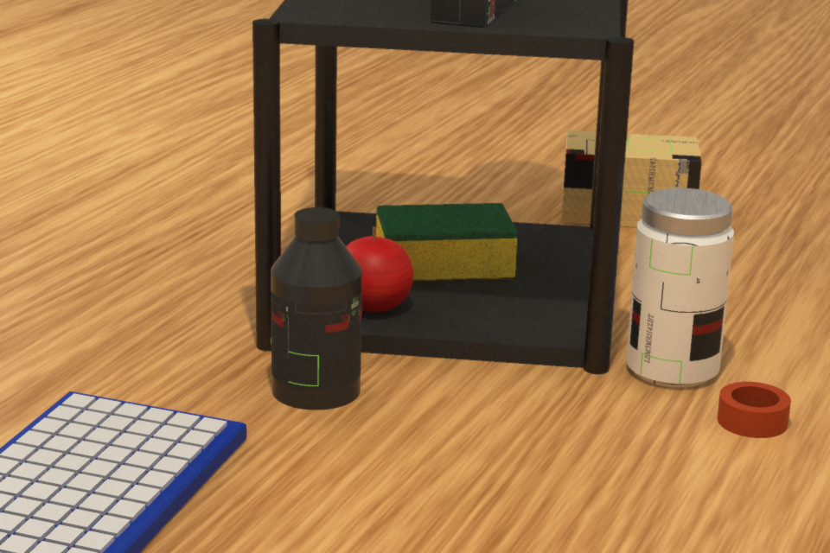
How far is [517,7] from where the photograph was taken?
3.911 ft

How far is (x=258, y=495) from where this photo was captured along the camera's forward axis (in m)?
1.020

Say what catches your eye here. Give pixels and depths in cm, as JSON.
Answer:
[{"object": "jar", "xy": [679, 287], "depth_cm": 114.1}]

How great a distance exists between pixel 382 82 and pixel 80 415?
2.949ft

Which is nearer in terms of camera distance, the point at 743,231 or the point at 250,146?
the point at 743,231

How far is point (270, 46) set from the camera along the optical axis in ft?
3.706

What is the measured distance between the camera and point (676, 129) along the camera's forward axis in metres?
1.759

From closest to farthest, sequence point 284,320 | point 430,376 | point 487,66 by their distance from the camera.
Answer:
point 284,320 < point 430,376 < point 487,66

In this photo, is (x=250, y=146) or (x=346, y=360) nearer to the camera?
(x=346, y=360)

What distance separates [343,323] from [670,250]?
0.749 ft

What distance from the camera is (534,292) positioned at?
4.244 ft

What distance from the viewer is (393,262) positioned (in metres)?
1.223

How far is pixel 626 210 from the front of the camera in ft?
4.825

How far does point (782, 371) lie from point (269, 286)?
0.376 m

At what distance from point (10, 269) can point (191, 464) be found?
1.297 ft

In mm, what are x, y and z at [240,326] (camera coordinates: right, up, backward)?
(-132, -38, -1256)

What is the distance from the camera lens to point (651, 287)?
1151 mm

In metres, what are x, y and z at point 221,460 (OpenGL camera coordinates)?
(-0.122, -0.116, -1.050)
